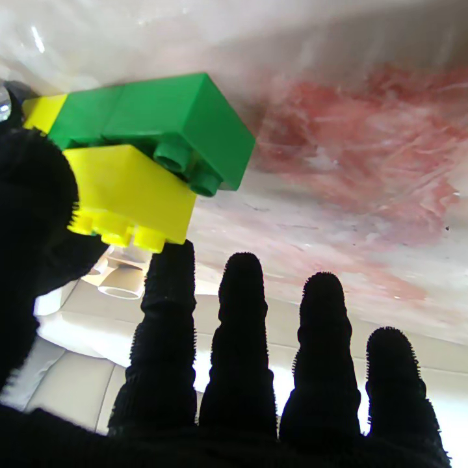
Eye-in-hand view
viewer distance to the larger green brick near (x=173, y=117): 9.7cm.
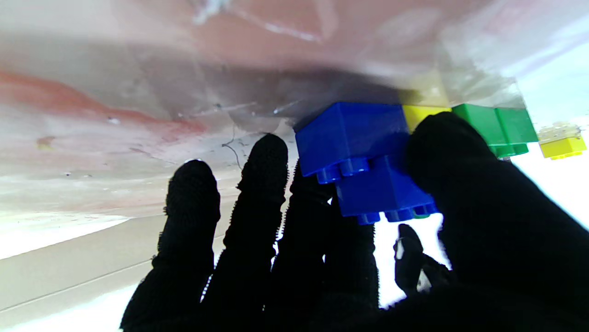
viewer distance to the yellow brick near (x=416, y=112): 9.5cm.
